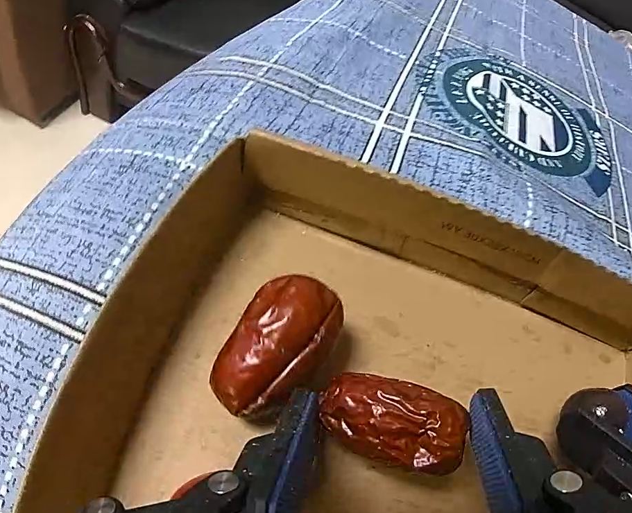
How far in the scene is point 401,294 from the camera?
0.164 m

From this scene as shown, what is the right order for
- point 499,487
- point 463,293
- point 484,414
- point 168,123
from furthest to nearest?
1. point 168,123
2. point 463,293
3. point 484,414
4. point 499,487

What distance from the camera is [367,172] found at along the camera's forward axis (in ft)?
0.482

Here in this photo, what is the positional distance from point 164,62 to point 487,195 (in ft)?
3.225

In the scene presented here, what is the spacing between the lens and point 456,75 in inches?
10.56

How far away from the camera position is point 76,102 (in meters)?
1.297

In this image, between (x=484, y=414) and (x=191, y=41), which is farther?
(x=191, y=41)

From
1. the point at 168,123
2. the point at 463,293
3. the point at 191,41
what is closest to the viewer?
the point at 463,293

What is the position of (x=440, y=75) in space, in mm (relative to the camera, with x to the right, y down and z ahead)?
(80, -125, 264)

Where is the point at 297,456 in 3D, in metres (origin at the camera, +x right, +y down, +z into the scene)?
(-0.006, 0.046, 0.092)

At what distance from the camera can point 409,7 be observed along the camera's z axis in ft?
1.024

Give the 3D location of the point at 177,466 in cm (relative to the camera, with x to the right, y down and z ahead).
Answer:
(-4.6, 6.4, 11.8)

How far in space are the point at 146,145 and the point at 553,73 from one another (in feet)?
1.078

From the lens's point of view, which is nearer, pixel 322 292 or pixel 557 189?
pixel 322 292

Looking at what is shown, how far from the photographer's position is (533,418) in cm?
14.2

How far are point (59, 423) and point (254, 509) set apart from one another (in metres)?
0.060

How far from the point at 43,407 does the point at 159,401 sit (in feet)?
0.144

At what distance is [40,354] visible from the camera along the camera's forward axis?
4.96 inches

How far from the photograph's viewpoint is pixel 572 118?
273 mm

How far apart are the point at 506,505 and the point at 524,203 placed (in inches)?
6.52

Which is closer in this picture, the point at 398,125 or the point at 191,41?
the point at 398,125

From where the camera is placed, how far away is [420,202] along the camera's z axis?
5.92 inches

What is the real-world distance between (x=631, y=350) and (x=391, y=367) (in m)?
0.125
